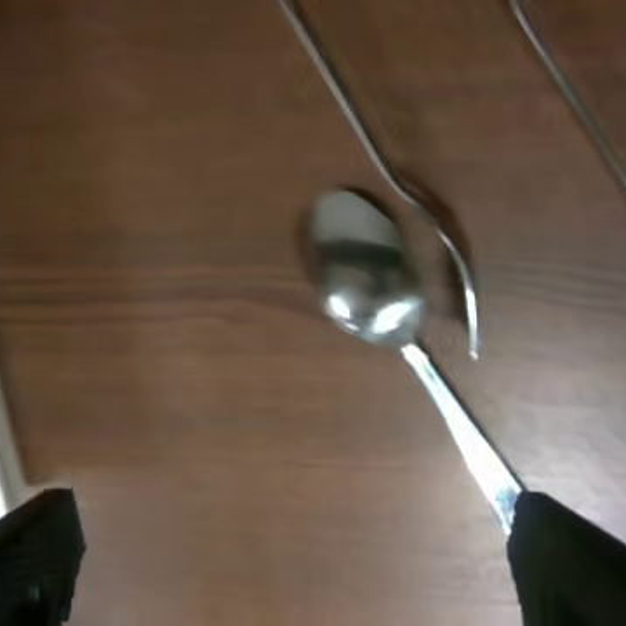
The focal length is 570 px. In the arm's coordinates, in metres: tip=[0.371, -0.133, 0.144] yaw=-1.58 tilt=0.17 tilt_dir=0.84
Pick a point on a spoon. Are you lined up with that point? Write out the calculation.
Spoon: at (360, 268)
Where the gripper would land: (337, 280)
Offset right in the picture ≈ 0.009 m
Offset up in the picture ≈ 0.006 m
Picture right, in the arm's axes = (cos(yaw), sin(yaw)) = (cos(-1.58), sin(-1.58)) = (-0.009, -1.000)
Picture up, in the arm's axes = (-sin(yaw), cos(yaw)) = (1.000, -0.009)
Move = offset right × picture right + offset up × picture up = 0.009 × (-0.009, -1.000) + 0.006 × (1.000, -0.009) = (0.006, -0.009) m
Target = tip + move = (0.371, -0.133) + (0.006, -0.009) = (0.377, -0.142) m
Distance to move = √(0.006² + (-0.009)²) = 0.011 m
Lined up (within 0.02 m)? 0.011 < 0.02, so yes
